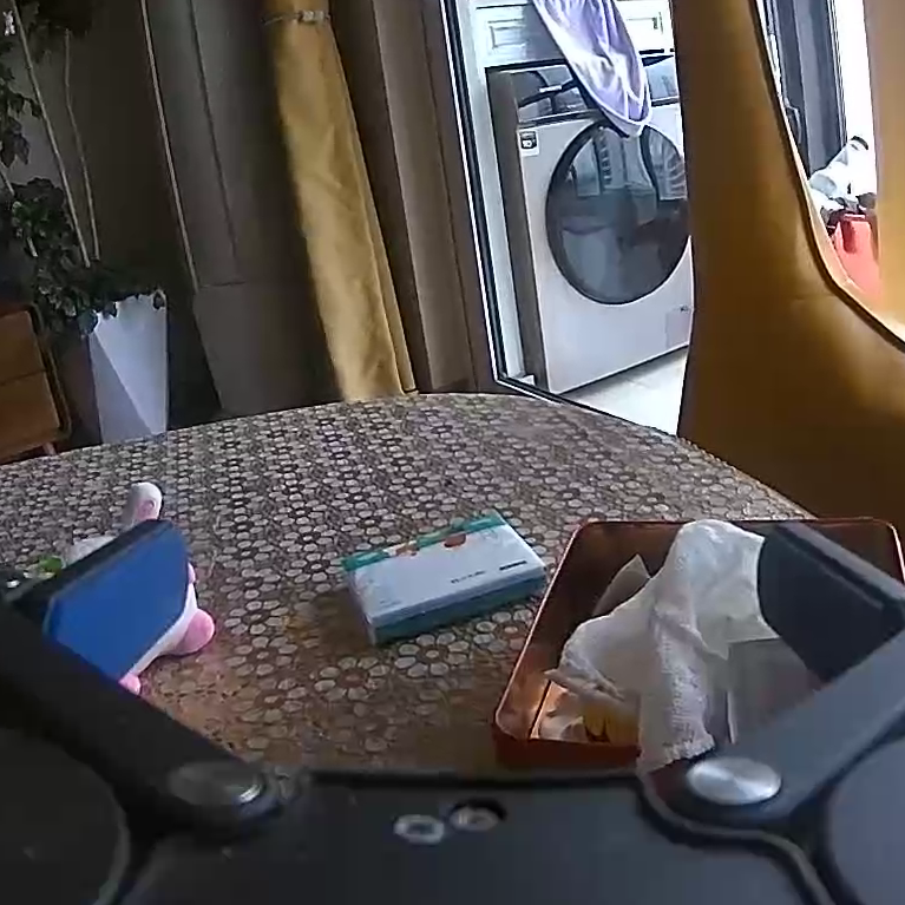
Look at the white cloth located at column 584, row 19. Is the tissue pack closer to the camera than that, or farther?

closer

in the picture, is the tissue pack down or up relative to the white cloth located at column 584, row 19?

down

